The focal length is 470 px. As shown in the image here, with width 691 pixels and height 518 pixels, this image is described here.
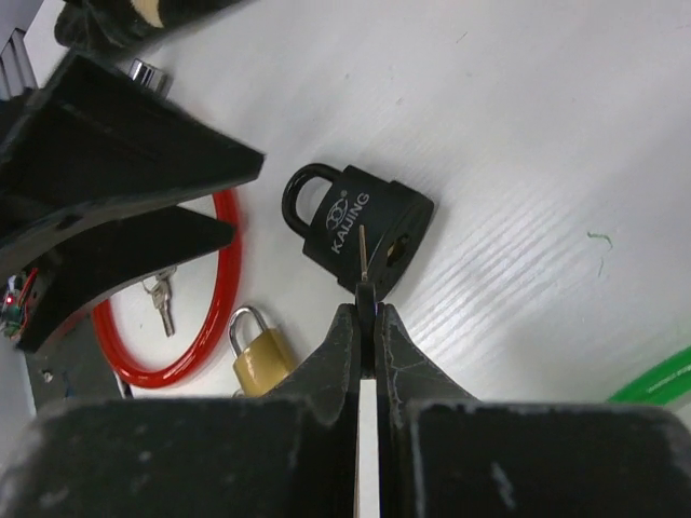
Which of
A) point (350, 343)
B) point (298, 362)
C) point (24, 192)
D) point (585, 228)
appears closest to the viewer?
point (350, 343)

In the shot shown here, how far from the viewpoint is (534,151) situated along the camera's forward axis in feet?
0.66

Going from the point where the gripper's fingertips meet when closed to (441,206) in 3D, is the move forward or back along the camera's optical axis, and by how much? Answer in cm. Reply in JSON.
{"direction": "forward", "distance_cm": 7.6}

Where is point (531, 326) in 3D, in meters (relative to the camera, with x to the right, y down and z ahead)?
(0.079, 0.029, 0.193)

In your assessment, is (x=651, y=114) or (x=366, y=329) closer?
(x=366, y=329)

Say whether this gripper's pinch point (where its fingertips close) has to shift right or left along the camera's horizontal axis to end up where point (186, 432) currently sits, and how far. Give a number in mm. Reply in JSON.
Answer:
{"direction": "left", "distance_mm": 20}

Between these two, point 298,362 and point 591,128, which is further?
point 298,362

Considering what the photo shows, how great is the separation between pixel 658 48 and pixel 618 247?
0.270 ft

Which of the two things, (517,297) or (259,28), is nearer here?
(517,297)

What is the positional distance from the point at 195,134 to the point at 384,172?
9.7 centimetres

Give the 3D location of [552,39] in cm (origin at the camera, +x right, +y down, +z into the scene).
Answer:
(9.4, -9.9, 20.4)

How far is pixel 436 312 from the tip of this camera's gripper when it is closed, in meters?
0.08

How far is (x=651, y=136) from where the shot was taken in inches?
6.91

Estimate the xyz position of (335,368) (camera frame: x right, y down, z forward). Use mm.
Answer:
(-2, 21, 92)

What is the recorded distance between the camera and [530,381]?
0.19m

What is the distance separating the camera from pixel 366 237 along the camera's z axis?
0.21 m

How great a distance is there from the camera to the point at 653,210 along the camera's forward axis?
0.564ft

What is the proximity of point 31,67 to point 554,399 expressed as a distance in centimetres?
63.6

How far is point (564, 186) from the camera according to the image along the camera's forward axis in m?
0.19

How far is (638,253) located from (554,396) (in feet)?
0.22

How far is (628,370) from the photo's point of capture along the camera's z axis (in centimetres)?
16.9

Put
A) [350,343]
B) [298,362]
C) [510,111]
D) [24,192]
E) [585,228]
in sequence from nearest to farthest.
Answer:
[350,343], [24,192], [585,228], [510,111], [298,362]

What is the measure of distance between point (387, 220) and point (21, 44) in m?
0.59

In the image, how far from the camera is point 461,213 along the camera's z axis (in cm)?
21.9

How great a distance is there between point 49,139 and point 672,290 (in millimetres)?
233

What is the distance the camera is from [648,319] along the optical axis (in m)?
0.17

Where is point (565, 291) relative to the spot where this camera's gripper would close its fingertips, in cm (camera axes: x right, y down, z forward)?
(8.3, -0.4, 3.8)
